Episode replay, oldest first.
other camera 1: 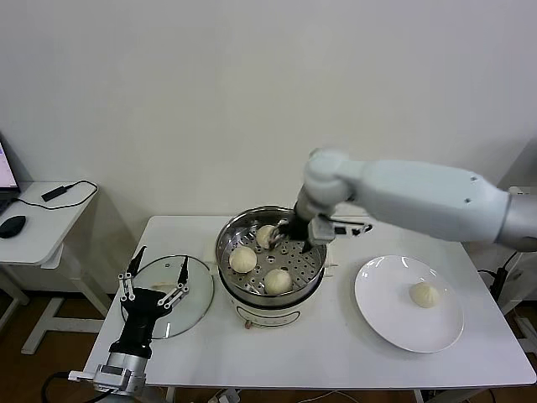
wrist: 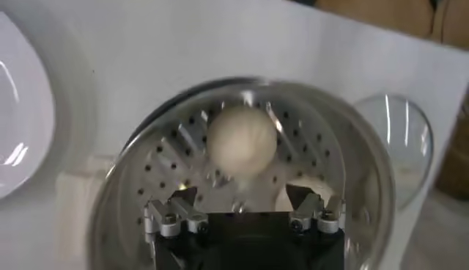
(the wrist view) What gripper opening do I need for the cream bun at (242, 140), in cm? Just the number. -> 7.1
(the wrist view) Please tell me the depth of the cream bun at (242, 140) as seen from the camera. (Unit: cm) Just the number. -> 22.7
